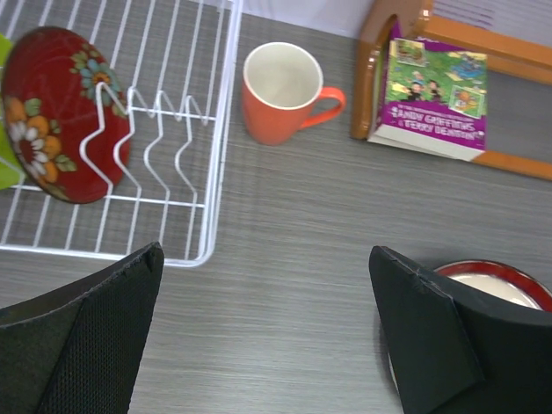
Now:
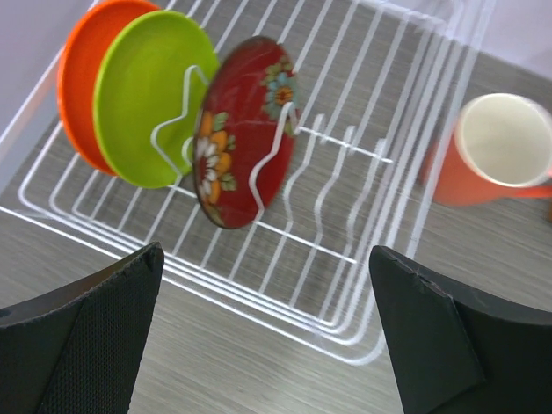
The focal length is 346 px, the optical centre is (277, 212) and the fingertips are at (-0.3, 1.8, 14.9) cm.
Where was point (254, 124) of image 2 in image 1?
[77, 108]
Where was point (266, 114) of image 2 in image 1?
[89, 99]
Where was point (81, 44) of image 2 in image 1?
out of view
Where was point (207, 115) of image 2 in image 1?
[13, 101]
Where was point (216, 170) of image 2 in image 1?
[46, 153]
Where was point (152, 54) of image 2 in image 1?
out of view
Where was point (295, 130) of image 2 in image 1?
[126, 111]
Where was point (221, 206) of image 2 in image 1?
[62, 184]
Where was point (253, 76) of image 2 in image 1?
[58, 63]
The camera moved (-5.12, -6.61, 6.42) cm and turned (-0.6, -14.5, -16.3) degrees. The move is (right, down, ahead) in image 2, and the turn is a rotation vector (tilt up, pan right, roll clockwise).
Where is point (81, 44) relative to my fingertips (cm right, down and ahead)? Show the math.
Same point in image 1: out of view, so can't triangulate
Estimated depth ≈ 24.2 cm
Right of the camera ≈ -13.9 cm
Down from the camera ≈ -12.0 cm
From the fingertips = (right, down, depth) - fingertips = (-13.9, -12.0, 24.2) - (-0.3, 1.8, 14.9) = (-13.6, -13.8, 9.3) cm
If I closed now, would that point be between the fingertips? no
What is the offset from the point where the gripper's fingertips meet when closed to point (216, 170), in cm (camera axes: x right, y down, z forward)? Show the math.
Same point in image 1: (46, 153)
Lens distortion: small
With the camera's turn undone = (46, 153) rotated by (0.6, 14.5, 16.3) degrees = (177, 112)
Shift in y = 112 - 170 = -58 px
Pixels from centre = 112 - 212 = -100 px
Depth = (focal length · move down - pixels from centre · move ahead) / shift = (346 · (-6.61) - (-100) · 6.42) / (-58) = (-2287.06 - (-642)) / (-58) = -1645.06 / (-58) = 28.4 cm
Right of the camera = (x - centre x) · depth / focal length = (216 - 277) · 28.4 / 346 = -5.0 cm
Down from the camera = (y - centre y) · depth / focal length = (170 - 212) · 28.4 / 346 = -3.4 cm
From the fingertips = (right, down, depth) - fingertips = (-5.0, -3.4, 28.4) - (-0.3, 1.8, 14.9) = (-4.7, -5.2, 13.5) cm
If I closed now, would that point be between the fingertips? no
